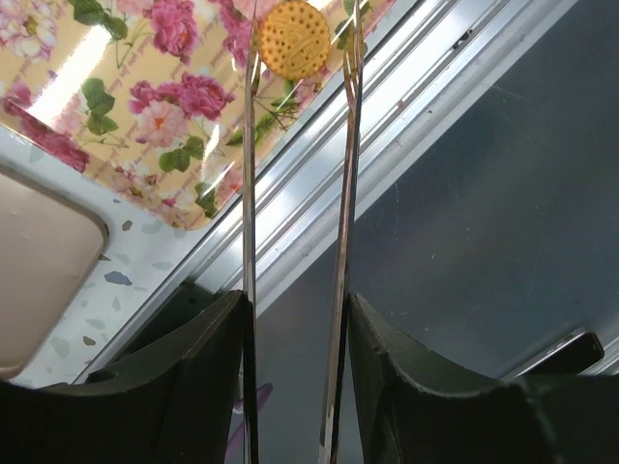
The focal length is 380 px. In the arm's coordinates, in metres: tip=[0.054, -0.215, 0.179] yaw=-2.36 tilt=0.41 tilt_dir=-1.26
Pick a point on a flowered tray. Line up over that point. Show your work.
Flowered tray: at (126, 87)
Where the gripper would land: (261, 168)
Error right in the image ~ -0.087 m
Error up in the image ~ 0.062 m
Image right, in the arm's axes = (cos(yaw), sin(yaw)) = (cos(-2.36), sin(-2.36)) = (-0.710, -0.704)
Image up, in the arm's axes = (-sin(yaw), cos(yaw)) = (0.704, -0.710)
Move = error right * image right + error up * image up = -0.087 * (-0.710, -0.704) + 0.062 * (0.704, -0.710) = (0.105, 0.017) m
New position = tip + move = (0.054, -0.215) + (0.105, 0.017) = (0.159, -0.198) m
Length of the move = sqrt(0.105**2 + 0.017**2) = 0.106 m
Lined up already (within 0.02 m)? 0.106 >= 0.02, so no
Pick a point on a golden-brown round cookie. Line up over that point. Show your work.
Golden-brown round cookie: at (295, 36)
Where the gripper would land: (261, 168)
Error right in the image ~ 0.026 m
Error up in the image ~ 0.093 m
Image right, in the arm's axes = (cos(yaw), sin(yaw)) = (cos(-2.36), sin(-2.36)) = (-0.710, -0.704)
Image up, in the arm's axes = (-sin(yaw), cos(yaw)) = (0.704, -0.710)
Move = error right * image right + error up * image up = 0.026 * (-0.710, -0.704) + 0.093 * (0.704, -0.710) = (0.047, -0.084) m
New position = tip + move = (0.054, -0.215) + (0.047, -0.084) = (0.101, -0.299) m
Length of the move = sqrt(0.047**2 + (-0.084)**2) = 0.096 m
Lined up already (within 0.02 m)? 0.096 >= 0.02, so no
